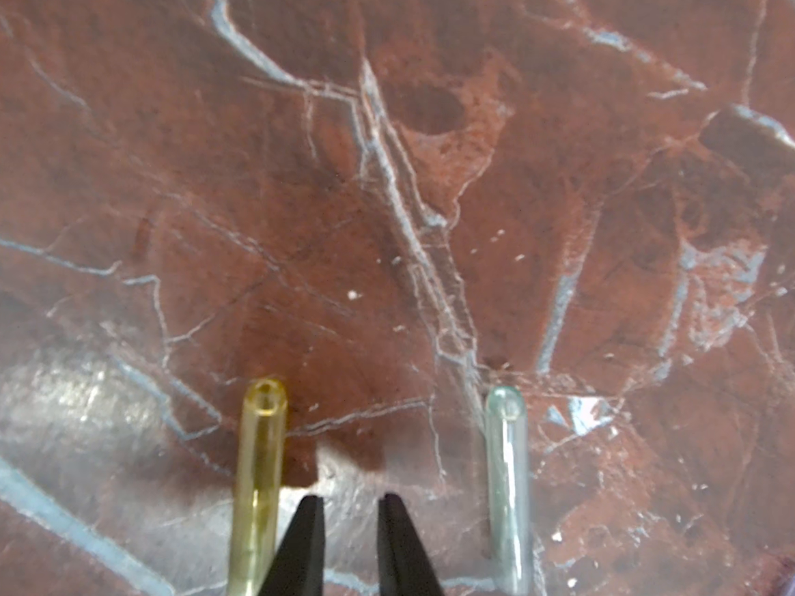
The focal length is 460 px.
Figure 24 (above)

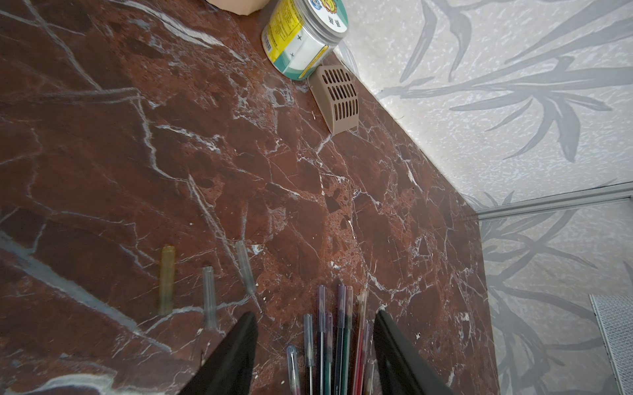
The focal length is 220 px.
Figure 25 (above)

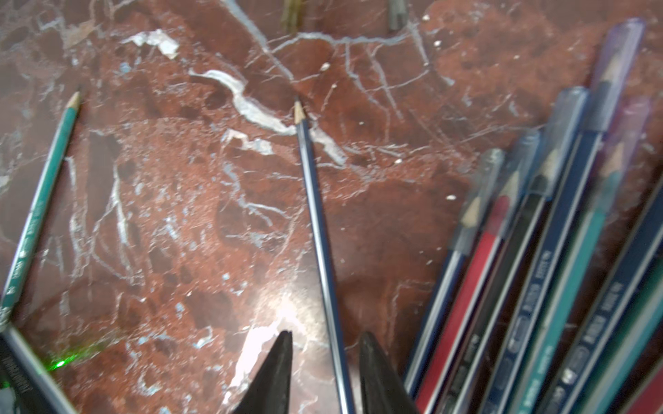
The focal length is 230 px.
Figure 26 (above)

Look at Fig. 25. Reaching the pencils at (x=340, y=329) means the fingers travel 31 mm right, 166 mm down and 108 mm forward.
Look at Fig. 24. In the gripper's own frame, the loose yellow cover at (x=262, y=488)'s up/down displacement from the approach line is 4 mm up.
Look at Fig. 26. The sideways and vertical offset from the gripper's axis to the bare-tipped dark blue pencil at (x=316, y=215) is 6 mm left and 28 mm up.
